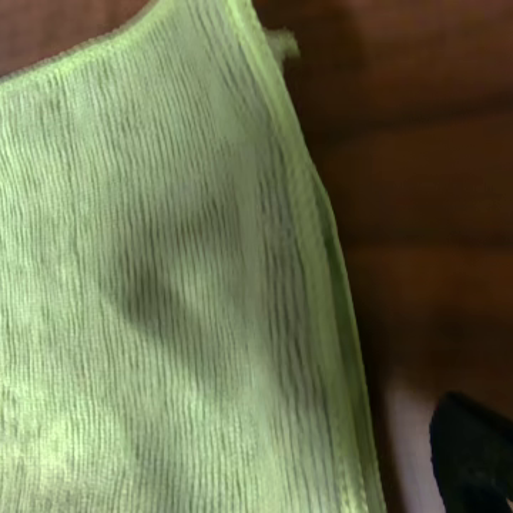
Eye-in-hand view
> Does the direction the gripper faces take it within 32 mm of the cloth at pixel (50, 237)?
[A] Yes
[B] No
B
